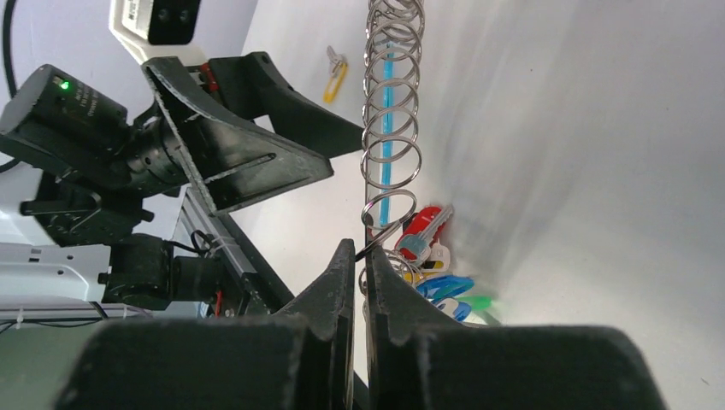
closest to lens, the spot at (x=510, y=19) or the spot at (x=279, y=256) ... spot at (x=510, y=19)
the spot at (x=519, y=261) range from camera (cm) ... 21.7
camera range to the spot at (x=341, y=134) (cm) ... 28.7
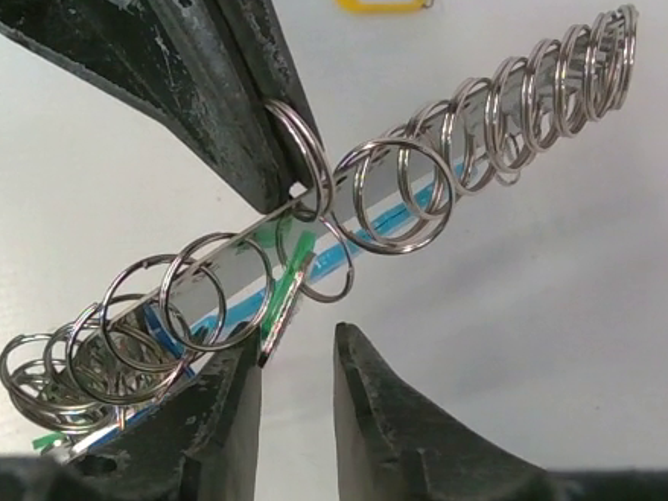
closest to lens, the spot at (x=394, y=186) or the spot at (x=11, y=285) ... spot at (x=394, y=186)
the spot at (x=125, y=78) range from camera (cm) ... 12.4
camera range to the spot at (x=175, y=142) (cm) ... 30.9
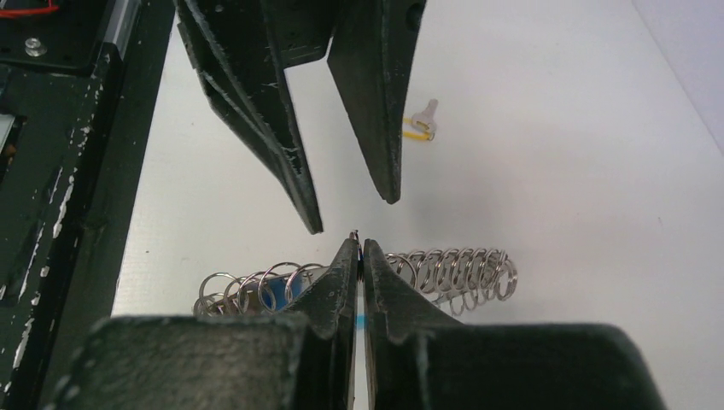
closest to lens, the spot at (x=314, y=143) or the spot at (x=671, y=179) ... spot at (x=314, y=143)
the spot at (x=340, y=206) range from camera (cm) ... 31.0
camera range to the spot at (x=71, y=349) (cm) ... 22.6
